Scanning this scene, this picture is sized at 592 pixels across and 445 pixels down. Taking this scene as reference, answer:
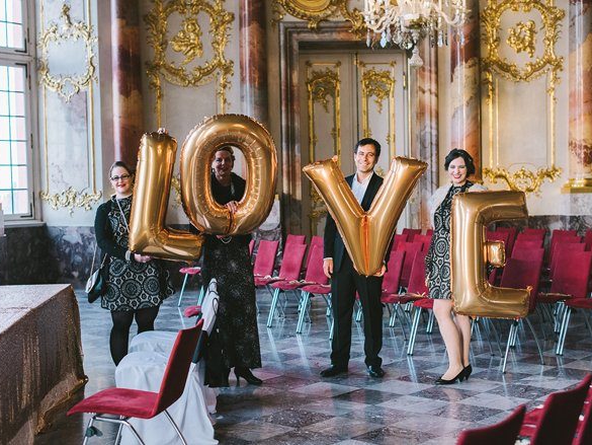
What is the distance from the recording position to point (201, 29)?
13.5 meters

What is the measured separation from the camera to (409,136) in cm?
1418

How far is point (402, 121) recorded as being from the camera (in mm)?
14230

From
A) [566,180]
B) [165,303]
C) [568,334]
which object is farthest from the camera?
[566,180]

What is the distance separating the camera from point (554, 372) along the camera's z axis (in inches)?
270

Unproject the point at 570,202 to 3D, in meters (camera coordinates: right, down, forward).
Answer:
(4.09, -0.30, 13.51)

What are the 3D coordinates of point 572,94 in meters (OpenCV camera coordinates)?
(4.14, -1.91, 13.59)

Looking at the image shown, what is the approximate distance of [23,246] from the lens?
42.2 feet

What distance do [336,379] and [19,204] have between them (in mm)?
8151

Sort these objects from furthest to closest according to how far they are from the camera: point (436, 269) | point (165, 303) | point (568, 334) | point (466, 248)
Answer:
point (165, 303), point (568, 334), point (436, 269), point (466, 248)

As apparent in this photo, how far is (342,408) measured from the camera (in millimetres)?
5816

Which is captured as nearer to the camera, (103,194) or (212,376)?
(212,376)

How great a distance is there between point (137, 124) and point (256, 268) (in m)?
3.85

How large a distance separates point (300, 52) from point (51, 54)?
376cm

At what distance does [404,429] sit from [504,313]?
155 cm

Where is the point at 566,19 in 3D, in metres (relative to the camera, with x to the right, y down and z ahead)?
(4.08, -3.06, 13.68)

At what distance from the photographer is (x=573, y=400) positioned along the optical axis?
2963mm

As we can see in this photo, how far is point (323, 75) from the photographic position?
14.1 meters

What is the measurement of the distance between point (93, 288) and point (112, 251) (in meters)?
0.29

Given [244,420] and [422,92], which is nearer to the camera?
[244,420]

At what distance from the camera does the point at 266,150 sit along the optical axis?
4.35 m

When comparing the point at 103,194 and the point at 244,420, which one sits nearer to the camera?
the point at 244,420

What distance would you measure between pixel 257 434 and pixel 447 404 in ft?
4.42
